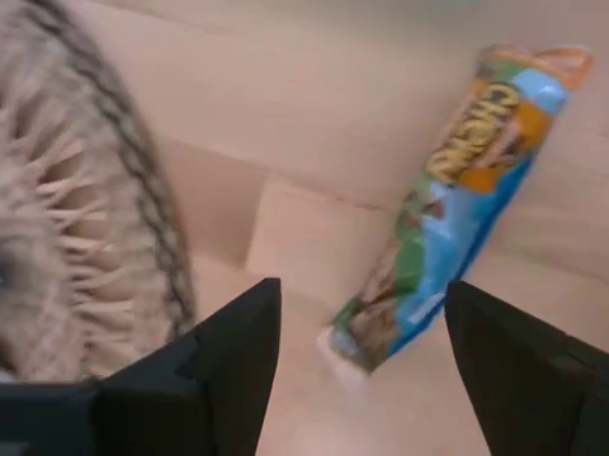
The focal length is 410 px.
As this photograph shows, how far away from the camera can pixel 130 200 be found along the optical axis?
0.608 ft

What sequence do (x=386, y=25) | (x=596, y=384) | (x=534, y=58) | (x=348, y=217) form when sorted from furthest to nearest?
(x=348, y=217), (x=386, y=25), (x=534, y=58), (x=596, y=384)

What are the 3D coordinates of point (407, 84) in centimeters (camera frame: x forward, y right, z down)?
(14.2, 3.7, -5.1)

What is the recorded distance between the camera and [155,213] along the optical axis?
18.4 centimetres

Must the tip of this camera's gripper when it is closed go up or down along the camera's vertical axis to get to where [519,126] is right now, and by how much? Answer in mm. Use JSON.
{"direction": "up", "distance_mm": 47}

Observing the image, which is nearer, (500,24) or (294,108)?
(500,24)

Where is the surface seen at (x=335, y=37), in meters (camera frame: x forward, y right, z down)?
(0.145, 0.011, -0.069)

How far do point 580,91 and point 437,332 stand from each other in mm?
100

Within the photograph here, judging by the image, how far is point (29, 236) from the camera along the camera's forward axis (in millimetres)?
210

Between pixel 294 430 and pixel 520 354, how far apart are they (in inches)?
6.09

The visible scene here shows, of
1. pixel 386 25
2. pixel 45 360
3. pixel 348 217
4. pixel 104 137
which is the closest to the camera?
pixel 386 25

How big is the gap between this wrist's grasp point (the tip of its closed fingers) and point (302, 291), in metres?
0.07

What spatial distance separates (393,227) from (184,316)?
10.8 centimetres

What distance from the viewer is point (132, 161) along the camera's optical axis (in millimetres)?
181

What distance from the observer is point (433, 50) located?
136mm

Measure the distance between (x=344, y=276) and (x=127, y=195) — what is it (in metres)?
0.10

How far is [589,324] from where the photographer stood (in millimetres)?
143

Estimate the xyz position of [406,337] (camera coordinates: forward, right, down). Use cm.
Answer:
(14.3, 3.6, 3.9)

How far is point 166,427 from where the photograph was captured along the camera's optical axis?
1.83 inches

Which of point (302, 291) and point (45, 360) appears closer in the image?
point (302, 291)

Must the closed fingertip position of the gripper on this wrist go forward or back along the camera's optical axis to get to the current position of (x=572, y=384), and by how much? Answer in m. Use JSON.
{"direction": "back", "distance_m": 0.053}

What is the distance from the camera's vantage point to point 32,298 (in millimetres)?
221

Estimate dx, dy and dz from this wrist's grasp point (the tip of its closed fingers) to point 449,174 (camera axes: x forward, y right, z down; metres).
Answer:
(0.012, 0.028, -0.034)

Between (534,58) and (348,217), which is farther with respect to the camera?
(348,217)

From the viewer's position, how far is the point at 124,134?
0.18 m

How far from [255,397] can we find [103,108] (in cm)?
15.1

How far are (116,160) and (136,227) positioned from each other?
0.101ft
